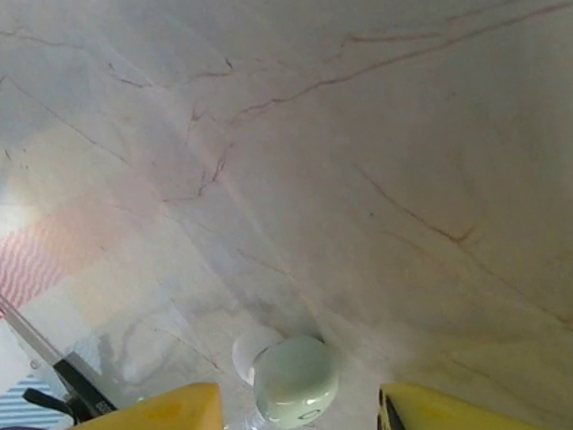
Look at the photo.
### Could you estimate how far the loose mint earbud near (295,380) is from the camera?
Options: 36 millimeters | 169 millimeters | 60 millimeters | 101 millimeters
101 millimeters

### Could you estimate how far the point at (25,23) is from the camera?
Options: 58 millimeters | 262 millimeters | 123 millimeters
123 millimeters

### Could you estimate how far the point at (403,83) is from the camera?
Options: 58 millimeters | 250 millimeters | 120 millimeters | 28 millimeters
58 millimeters

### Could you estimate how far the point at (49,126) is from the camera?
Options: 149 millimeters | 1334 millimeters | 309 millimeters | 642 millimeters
149 millimeters

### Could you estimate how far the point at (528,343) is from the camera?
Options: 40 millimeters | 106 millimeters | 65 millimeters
65 millimeters

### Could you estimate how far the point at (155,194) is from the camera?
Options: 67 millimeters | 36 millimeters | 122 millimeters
122 millimeters

